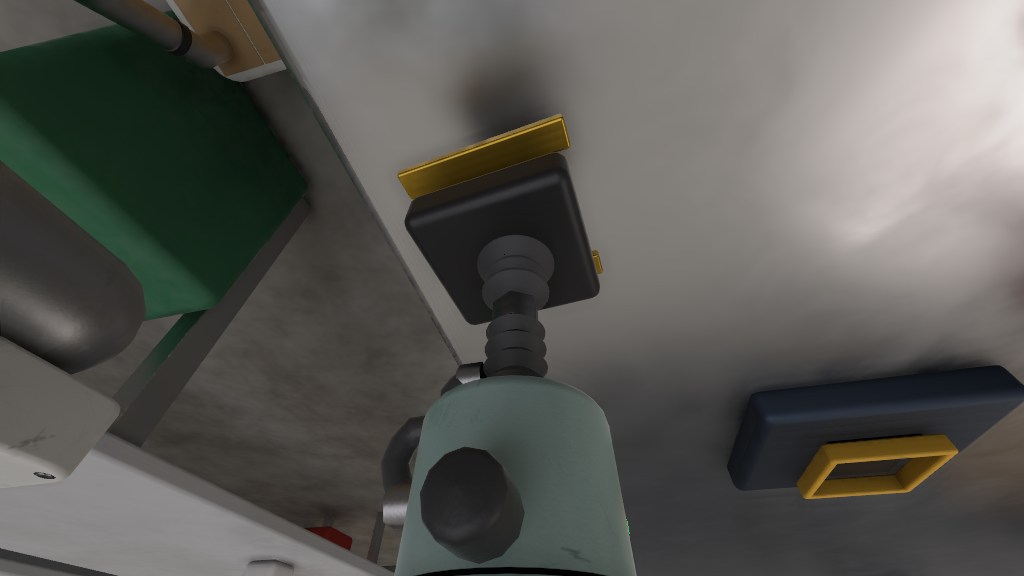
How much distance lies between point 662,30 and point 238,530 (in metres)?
1.102

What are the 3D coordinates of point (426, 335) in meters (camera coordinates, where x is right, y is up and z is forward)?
(-0.351, -0.195, 1.583)

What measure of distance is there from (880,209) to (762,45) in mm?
112

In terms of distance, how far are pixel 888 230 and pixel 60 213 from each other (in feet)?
1.166

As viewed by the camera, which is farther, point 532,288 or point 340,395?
point 340,395

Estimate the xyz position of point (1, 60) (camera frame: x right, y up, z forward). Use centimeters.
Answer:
(-69.2, 30.8, 52.2)

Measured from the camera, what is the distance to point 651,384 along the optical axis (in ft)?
0.969

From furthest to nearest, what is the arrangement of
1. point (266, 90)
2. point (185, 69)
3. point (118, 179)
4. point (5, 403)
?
point (266, 90) → point (185, 69) → point (118, 179) → point (5, 403)

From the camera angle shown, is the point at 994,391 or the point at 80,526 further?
the point at 80,526

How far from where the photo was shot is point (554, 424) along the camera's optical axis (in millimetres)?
65

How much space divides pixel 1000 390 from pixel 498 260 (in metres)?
0.376

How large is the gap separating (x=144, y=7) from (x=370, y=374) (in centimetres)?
144.8

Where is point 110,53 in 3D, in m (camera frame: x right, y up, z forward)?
(-0.675, 0.394, 0.648)

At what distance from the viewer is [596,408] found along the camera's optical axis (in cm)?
7.5

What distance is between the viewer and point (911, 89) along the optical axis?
0.152 meters

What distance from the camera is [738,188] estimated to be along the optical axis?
0.182 m

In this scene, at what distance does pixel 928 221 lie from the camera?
0.633 ft

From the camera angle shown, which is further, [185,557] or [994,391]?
[185,557]

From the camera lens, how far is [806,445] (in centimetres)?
30.8

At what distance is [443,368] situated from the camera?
174.1 cm

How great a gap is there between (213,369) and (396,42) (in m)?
2.144

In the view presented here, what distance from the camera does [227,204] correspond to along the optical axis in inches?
32.36

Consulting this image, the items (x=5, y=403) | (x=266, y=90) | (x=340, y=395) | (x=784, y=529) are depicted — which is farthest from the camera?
(x=340, y=395)
